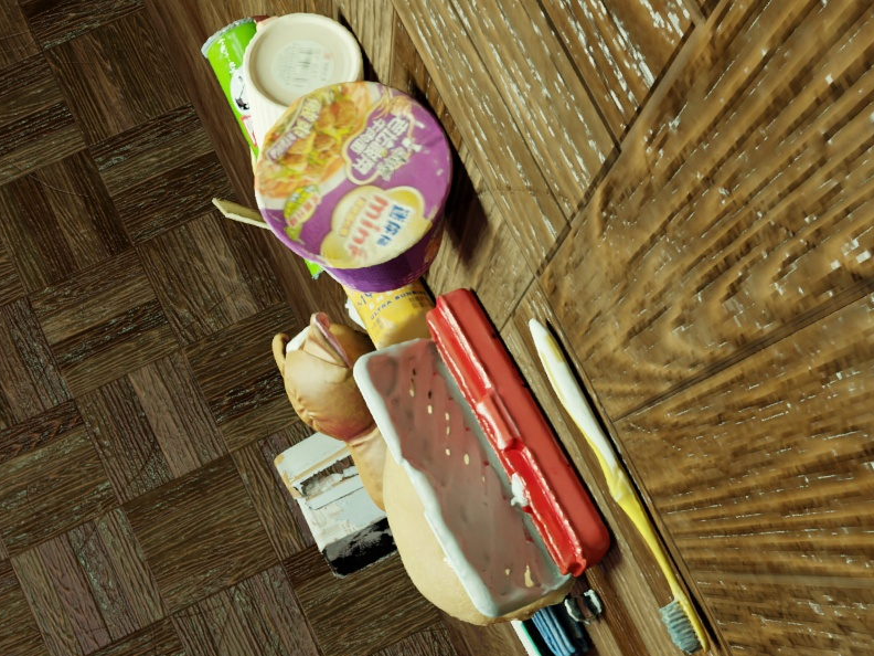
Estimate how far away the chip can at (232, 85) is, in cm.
93.6
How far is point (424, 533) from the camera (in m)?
0.73
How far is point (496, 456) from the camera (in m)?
0.62
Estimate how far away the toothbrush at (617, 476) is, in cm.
52.3
